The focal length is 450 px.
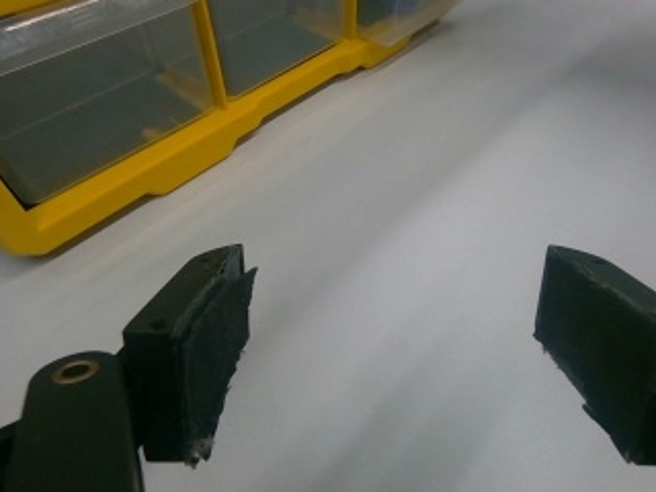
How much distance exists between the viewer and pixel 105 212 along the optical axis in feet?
0.806

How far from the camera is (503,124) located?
0.310 meters

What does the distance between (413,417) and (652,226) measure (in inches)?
7.33

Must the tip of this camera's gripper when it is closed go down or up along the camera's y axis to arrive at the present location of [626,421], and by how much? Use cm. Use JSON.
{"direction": "down", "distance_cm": 2.3}

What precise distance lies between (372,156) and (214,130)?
0.099 metres

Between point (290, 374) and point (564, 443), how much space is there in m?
0.119

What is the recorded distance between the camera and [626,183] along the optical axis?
271 mm

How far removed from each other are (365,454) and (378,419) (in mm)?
15

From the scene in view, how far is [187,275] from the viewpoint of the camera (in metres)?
0.088

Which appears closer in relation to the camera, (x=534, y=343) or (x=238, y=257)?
(x=238, y=257)

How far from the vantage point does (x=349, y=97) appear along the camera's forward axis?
332 millimetres

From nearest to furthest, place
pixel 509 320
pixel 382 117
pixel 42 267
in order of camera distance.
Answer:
pixel 509 320 → pixel 42 267 → pixel 382 117

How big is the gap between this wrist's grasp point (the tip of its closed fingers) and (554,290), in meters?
0.038

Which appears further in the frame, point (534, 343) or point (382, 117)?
point (382, 117)

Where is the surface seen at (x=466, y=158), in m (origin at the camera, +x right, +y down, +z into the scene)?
(0.091, -0.057, 0.287)

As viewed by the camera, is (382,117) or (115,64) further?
(382,117)

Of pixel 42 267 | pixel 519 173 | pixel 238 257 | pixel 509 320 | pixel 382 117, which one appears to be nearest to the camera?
pixel 238 257

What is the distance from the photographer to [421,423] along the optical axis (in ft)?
0.603

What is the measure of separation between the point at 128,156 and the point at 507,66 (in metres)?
0.297

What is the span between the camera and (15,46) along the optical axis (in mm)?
182

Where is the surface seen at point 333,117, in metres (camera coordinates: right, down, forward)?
(0.004, -0.091, 0.316)

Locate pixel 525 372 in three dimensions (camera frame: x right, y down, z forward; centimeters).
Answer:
(9.0, 5.7, 19.6)

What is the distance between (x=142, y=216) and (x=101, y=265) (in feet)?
0.121

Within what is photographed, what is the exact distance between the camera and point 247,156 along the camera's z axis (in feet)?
0.956

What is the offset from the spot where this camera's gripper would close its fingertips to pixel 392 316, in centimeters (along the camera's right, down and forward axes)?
(1.5, 2.7, 10.3)

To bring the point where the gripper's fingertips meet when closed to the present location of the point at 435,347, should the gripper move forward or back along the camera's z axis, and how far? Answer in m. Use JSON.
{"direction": "forward", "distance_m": 0.092}

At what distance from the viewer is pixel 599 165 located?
0.925 ft
